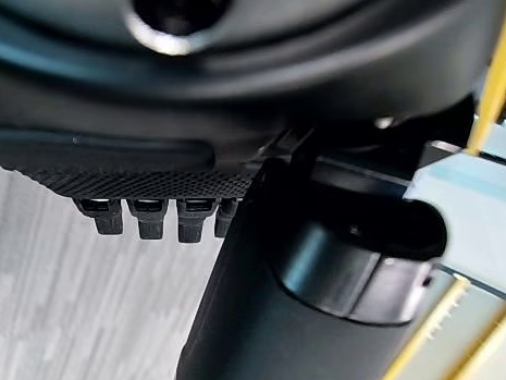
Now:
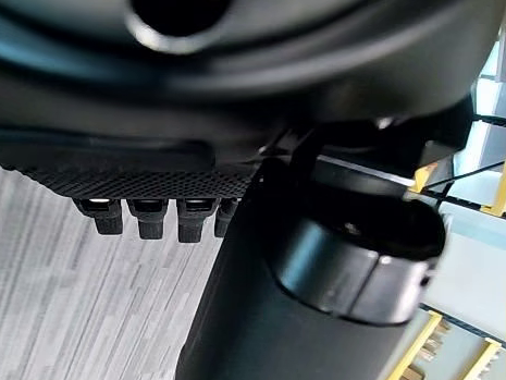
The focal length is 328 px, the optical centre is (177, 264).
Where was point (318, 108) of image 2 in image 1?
on the gripper
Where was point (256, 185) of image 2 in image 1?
on the gripper
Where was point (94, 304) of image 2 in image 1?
[109, 244]
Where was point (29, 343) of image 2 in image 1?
[54, 279]
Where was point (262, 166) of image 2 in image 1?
on the gripper
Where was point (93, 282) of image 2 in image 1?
hidden
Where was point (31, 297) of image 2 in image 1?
[55, 235]
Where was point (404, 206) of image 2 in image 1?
on the gripper
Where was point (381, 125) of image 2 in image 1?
on the gripper
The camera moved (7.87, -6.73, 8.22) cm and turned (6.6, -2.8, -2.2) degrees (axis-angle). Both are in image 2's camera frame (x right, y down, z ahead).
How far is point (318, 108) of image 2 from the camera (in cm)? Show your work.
Match in image 1: it moves with the camera, so can't triangulate
Depth ~ 4.8 cm
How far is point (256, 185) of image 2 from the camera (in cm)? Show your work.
Match in image 1: it moves with the camera, so can't triangulate
Depth ~ 6.2 cm
